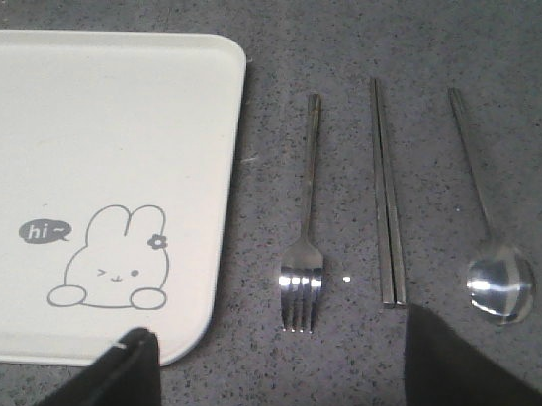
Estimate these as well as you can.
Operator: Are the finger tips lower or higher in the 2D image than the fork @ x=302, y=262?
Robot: In the 2D image, the finger tips appear lower than the fork @ x=302, y=262.
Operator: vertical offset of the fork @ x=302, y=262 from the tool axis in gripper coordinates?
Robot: Shift 49 millimeters down.
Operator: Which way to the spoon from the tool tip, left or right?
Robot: Right, as far as I can tell.
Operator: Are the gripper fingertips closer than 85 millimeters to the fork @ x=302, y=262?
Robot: No
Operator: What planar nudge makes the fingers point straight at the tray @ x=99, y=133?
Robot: Just 130 millimeters left and 10 millimeters up.
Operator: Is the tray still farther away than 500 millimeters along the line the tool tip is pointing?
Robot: No
